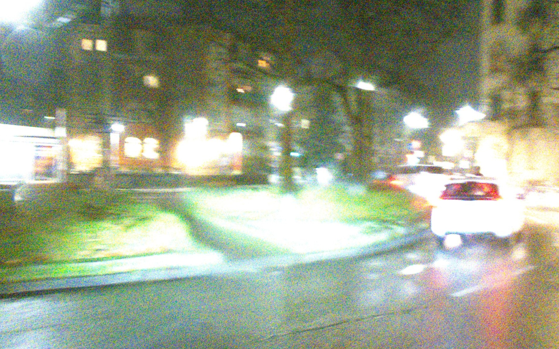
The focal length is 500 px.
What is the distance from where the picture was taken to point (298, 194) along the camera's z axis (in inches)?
623

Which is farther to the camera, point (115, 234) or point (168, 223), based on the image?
point (168, 223)

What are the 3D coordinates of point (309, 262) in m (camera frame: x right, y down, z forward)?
(0.52, 1.47, 8.84)

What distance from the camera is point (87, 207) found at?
1028 centimetres

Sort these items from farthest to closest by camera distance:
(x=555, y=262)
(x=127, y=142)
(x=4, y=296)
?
(x=127, y=142)
(x=555, y=262)
(x=4, y=296)

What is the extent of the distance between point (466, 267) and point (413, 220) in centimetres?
310

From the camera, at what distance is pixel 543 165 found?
33.5 meters

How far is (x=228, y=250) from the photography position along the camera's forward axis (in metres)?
8.85

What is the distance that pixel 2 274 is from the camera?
629cm

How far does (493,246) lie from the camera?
1054 centimetres

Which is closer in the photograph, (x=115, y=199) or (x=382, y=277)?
(x=382, y=277)

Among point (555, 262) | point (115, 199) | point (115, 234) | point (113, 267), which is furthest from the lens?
point (115, 199)

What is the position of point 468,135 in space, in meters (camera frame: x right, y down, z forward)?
(14.99, -2.90, 39.73)

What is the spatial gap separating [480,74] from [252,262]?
1406 inches

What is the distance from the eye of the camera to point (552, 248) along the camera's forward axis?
34.6 feet

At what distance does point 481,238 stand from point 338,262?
3700 mm

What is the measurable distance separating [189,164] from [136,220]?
167ft

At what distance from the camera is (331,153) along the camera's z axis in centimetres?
6857

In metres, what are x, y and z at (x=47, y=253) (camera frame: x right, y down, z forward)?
(-3.17, 1.03, 6.92)

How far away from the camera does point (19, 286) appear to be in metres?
6.23

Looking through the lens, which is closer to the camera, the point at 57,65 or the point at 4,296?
the point at 4,296

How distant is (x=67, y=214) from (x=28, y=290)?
2.99 metres

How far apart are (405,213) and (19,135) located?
56.4ft
